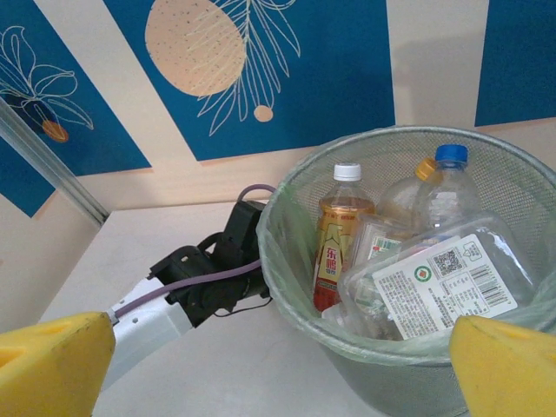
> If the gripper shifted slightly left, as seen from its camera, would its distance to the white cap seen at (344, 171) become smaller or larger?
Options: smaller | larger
larger
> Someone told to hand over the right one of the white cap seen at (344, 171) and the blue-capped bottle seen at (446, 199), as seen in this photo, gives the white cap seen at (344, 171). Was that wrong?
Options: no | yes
yes
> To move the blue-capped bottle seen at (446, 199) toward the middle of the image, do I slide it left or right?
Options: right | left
left
